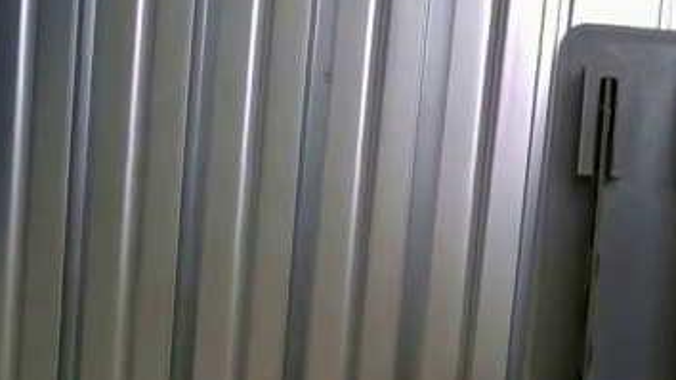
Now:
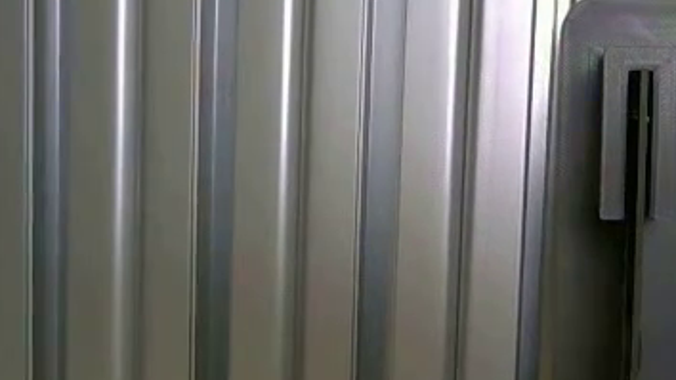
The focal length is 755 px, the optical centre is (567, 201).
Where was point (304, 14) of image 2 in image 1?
[382, 27]
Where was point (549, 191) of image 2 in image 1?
[545, 159]
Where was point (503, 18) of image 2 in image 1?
[519, 37]
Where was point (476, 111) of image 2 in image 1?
[498, 101]
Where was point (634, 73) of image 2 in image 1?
[604, 79]
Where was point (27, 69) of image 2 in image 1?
[188, 56]
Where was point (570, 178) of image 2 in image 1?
[560, 150]
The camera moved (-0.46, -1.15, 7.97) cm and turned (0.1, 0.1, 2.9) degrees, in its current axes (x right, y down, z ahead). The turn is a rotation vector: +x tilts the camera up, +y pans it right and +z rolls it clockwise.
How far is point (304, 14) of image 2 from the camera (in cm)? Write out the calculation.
Match in image 1: (382, 27)
Lens distortion: small
With the camera's turn undone = (382, 27) rotated by (-0.1, -0.1, -2.9) degrees = (372, 38)
Shift in x = 372 - 304 = 68 px
Pixels from centre = 372 - 567 = -195 px
Depth = (focal length * move right - pixels from centre * move ahead) / shift = (755 * (-0.46) - (-195) * 7.97) / 68 = (-347.3 - (-1554.15)) / 68 = 1206.85 / 68 = 17.7 cm
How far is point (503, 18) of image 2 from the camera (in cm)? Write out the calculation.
Match in image 1: (519, 37)
Lens distortion: small
With the camera's turn undone = (519, 37) rotated by (-0.1, -0.1, -2.9) degrees = (509, 41)
Shift in y = 41 - 18 = 23 px
Pixels from centre = 41 - 201 = -160 px
Depth = (focal length * move down - pixels from centre * move ahead) / shift = (755 * (-1.15) - (-160) * 7.97) / 23 = (-868.25 - (-1275.2)) / 23 = 406.95 / 23 = 17.7 cm
